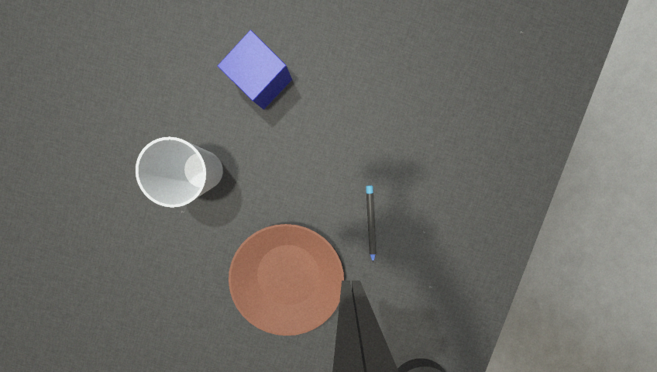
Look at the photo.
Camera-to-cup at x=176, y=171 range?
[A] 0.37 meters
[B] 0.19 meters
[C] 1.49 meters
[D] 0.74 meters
[A] 0.37 meters
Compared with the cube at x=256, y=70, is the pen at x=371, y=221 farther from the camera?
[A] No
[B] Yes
[B] Yes
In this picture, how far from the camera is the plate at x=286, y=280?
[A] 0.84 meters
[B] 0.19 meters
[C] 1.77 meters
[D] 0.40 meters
[D] 0.40 meters
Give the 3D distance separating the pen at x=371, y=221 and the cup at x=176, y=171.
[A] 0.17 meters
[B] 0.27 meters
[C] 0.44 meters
[B] 0.27 meters
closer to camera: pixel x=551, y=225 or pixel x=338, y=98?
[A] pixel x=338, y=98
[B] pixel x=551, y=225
[A] pixel x=338, y=98
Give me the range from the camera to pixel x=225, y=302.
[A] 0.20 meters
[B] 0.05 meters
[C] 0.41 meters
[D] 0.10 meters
[C] 0.41 meters
